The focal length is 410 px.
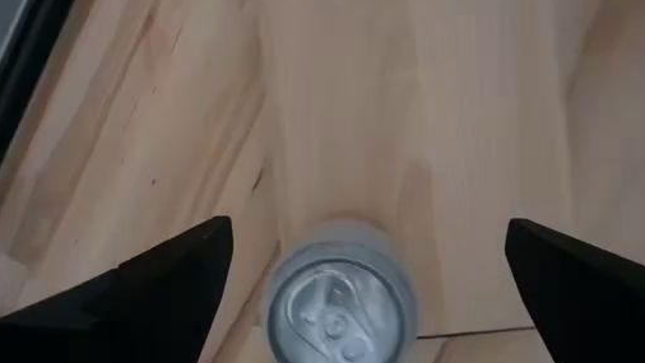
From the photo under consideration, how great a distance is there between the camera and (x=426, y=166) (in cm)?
28.3

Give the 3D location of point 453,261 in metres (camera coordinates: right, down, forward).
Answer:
(0.090, 0.055, 0.282)

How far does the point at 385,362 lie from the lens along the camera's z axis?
0.530 feet

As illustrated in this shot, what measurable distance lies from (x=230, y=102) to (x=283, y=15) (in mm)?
82

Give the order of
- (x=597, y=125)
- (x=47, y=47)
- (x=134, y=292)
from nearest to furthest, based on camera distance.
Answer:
(x=134, y=292)
(x=597, y=125)
(x=47, y=47)

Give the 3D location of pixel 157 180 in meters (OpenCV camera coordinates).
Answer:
(-0.133, -0.001, 0.339)

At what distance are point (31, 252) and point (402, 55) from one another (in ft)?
1.106

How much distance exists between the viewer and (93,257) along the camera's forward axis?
0.344 metres

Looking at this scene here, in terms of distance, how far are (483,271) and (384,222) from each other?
0.076m

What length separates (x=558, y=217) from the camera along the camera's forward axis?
0.275 m

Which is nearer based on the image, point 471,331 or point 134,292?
point 134,292

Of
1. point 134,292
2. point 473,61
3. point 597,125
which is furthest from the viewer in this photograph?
point 597,125

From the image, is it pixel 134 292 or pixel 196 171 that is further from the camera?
pixel 196 171

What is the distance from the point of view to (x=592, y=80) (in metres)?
0.304

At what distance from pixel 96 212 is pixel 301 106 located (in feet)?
0.638

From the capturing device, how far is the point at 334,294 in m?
0.162

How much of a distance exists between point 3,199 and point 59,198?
0.049 metres

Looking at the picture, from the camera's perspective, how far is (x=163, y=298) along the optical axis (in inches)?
2.88

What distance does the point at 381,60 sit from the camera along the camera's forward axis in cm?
28.5

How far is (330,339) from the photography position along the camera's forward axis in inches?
6.42

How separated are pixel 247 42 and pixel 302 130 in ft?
0.315

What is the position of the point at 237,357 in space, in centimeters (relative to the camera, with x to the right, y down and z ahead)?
(-6.7, 13.9, 33.4)
